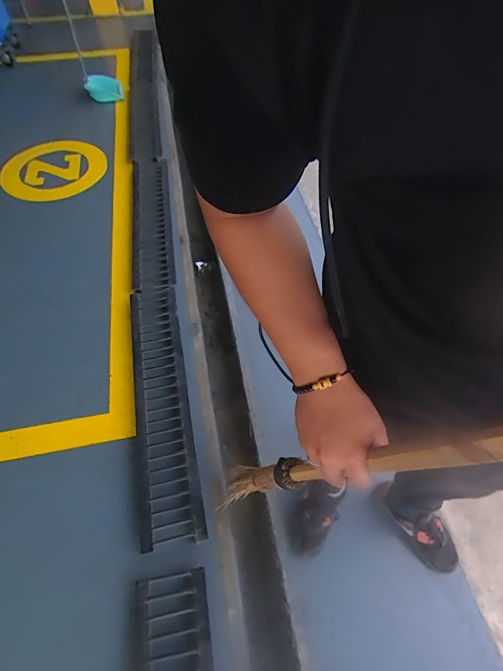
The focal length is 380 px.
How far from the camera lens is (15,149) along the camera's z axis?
203.6 centimetres

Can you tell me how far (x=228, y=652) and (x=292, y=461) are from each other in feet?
2.248

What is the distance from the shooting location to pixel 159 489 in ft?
3.810

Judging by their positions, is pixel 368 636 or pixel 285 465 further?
pixel 368 636

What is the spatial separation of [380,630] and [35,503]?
108.6 centimetres

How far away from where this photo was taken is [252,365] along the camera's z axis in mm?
1399

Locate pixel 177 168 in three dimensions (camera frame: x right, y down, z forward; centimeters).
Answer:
(-39.1, -88.2, 199.4)

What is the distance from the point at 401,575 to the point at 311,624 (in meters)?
0.294

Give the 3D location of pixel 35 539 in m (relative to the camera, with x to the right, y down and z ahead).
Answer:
(-0.680, 0.642, 1.189)

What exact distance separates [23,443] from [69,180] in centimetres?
138.5

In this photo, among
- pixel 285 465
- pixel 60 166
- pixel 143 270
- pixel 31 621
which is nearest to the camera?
pixel 285 465

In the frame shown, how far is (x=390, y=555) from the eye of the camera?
1.118m

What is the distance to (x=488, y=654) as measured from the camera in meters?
0.978

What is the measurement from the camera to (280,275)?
1.300 ft

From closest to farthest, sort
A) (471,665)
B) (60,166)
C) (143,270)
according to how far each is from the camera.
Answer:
(471,665)
(143,270)
(60,166)

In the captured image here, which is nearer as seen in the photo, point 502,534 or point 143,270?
point 502,534

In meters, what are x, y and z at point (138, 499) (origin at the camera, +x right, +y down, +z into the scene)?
(-0.349, 0.506, 1.164)

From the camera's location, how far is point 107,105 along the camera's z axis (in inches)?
85.71

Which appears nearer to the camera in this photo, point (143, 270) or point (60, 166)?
point (143, 270)

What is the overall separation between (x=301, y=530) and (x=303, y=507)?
0.061 meters

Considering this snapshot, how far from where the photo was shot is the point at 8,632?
3.627 ft

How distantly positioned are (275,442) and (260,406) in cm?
13.4

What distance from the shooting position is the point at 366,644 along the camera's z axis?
1.002 m
